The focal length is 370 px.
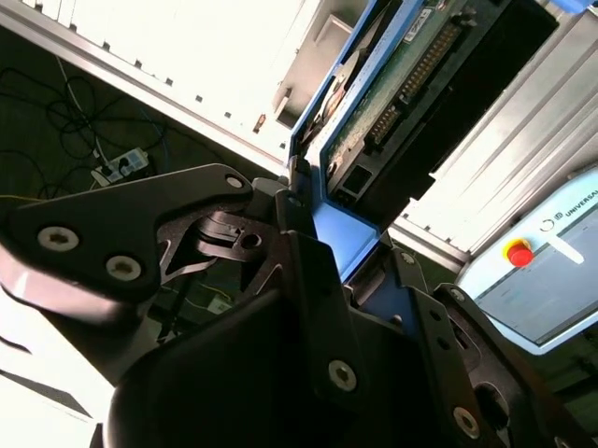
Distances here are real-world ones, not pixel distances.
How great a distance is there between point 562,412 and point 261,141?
0.432 meters

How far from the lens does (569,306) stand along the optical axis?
54.8 cm

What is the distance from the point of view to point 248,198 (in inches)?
4.37

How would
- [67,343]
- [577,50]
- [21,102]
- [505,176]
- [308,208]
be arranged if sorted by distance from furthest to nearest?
[21,102]
[505,176]
[577,50]
[308,208]
[67,343]

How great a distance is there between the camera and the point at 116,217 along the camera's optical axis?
3.07 inches

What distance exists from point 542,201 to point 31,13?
656 millimetres

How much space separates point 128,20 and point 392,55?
1.298 feet

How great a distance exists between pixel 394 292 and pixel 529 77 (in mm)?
431

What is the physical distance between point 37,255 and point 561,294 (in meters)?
0.649

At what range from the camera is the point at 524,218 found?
18.94 inches

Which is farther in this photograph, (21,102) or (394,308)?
(21,102)

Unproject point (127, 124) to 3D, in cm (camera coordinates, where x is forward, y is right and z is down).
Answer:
(133.2, -61.3, -35.6)

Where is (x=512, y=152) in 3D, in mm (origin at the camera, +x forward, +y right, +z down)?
(466, 273, -89)

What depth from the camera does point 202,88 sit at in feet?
1.475

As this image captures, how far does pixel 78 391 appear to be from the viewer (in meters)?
0.067

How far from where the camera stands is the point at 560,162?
1.538 feet

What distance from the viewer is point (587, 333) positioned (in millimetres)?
1693

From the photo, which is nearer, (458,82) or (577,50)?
(458,82)

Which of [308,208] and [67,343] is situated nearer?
[67,343]

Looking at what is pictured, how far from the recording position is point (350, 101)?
6.06 inches

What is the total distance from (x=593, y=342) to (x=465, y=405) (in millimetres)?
2195

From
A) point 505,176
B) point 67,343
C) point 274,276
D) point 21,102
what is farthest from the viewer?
point 21,102

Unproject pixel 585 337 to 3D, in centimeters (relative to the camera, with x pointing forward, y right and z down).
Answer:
(170.7, 134.6, 53.6)
